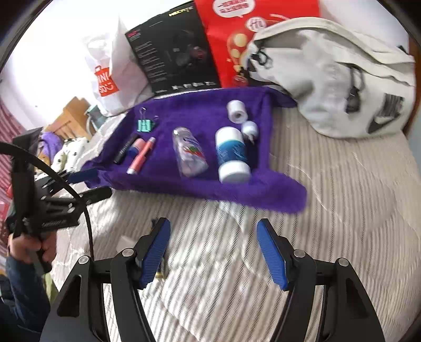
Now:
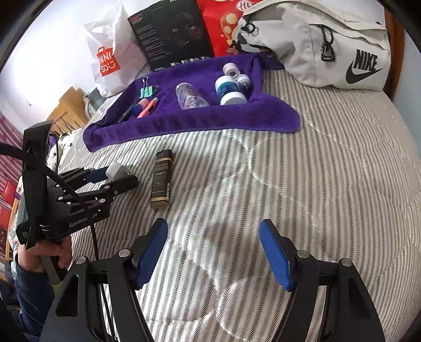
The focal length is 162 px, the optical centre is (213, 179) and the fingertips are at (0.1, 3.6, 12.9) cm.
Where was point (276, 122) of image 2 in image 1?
[279, 202]
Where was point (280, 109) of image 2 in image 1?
[286, 191]
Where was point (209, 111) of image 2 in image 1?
[206, 189]
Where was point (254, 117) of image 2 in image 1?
[255, 199]
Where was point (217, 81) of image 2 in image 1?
[218, 133]
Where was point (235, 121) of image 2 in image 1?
[234, 200]
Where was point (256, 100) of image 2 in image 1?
[259, 181]
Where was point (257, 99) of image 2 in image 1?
[260, 180]
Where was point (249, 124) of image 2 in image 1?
[249, 203]
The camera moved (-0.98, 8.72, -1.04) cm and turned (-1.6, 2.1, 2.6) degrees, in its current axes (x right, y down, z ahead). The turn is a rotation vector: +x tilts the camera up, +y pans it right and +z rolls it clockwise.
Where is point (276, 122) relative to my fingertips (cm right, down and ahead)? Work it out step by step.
Same point in image 1: (279, 202)
Lens distortion: too large to triangulate
Depth by eye ≈ 17.7 cm
Right of the camera ≈ 7.6 cm
Down from the camera ≈ -6.8 cm
From the fingertips = (right, down, depth) − fingertips = (7.6, -6.8, 17.7) − (0.1, 3.6, 12.9) = (7.5, -10.4, 4.8) cm
Between the fingers? no
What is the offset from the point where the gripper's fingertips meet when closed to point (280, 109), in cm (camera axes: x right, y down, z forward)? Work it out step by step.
Same point in image 1: (286, 191)
Lens distortion: too large to triangulate
Depth by eye ≈ 16.8 cm
Right of the camera ≈ 7.9 cm
Down from the camera ≈ -8.2 cm
From the fingertips = (right, down, depth) − fingertips = (7.9, -8.2, 16.8) − (0.1, 3.6, 12.9) = (7.8, -11.8, 3.9) cm
Between the fingers? no
